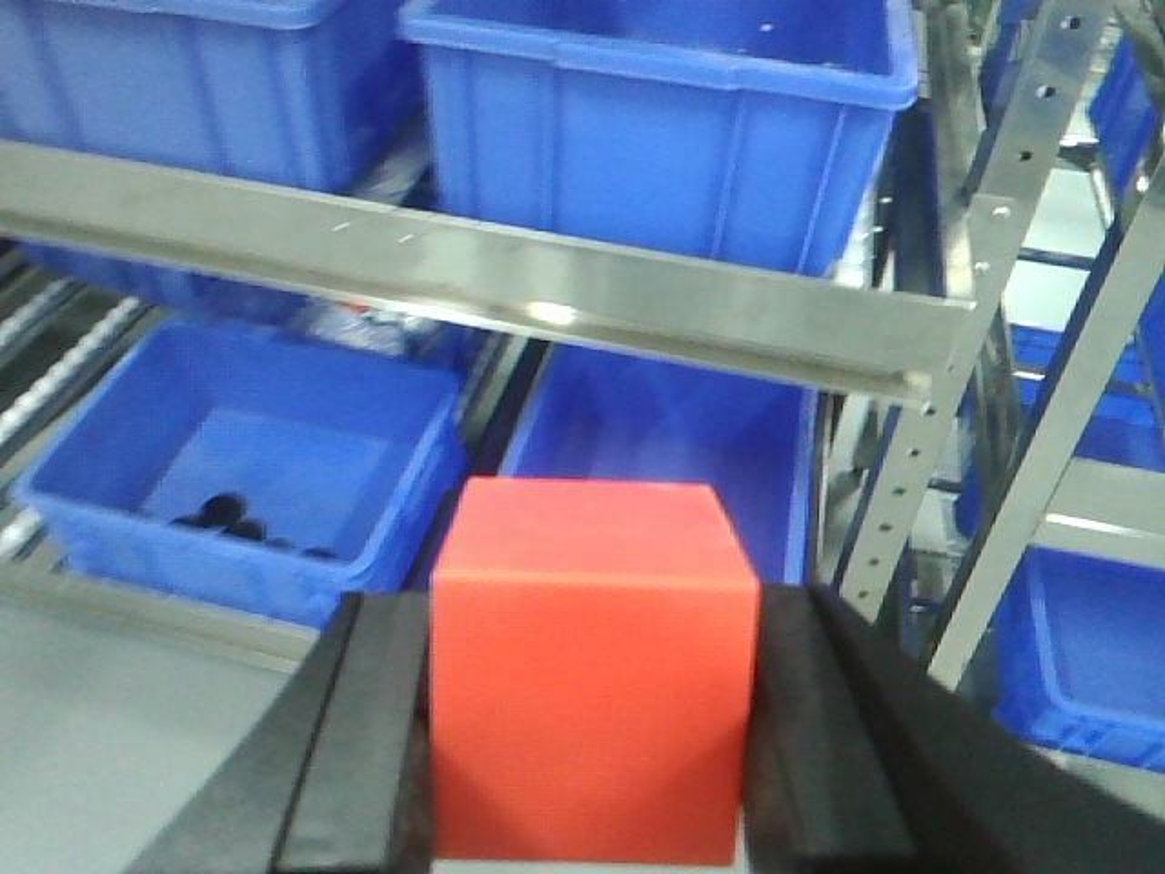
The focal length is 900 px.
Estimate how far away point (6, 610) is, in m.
1.216
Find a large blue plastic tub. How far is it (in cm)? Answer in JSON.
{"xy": [714, 128], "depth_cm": 64.3}
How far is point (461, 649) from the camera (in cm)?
9.2
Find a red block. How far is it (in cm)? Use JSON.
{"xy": [596, 601], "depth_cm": 9.1}
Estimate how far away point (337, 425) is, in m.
1.188
